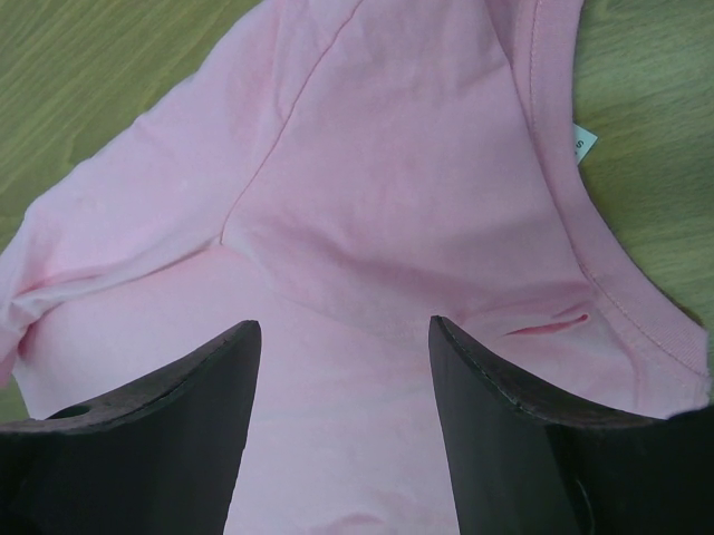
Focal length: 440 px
What's the distance from my viewpoint to point (693, 334)?
Answer: 0.183 m
Now find how far point (28, 287) is from point (466, 486).
Answer: 0.484 m
i need the depth for point (473, 56)
Answer: 0.189 m
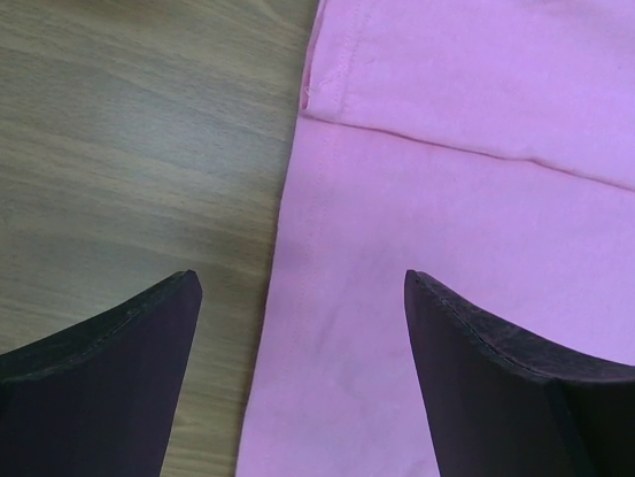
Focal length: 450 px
What's the distance from my viewpoint to point (339, 297)?
Answer: 0.227 m
Now find how far point (339, 297) is from point (242, 461).
Answer: 0.097 m
i need the depth for point (399, 344)
Answer: 0.234 m
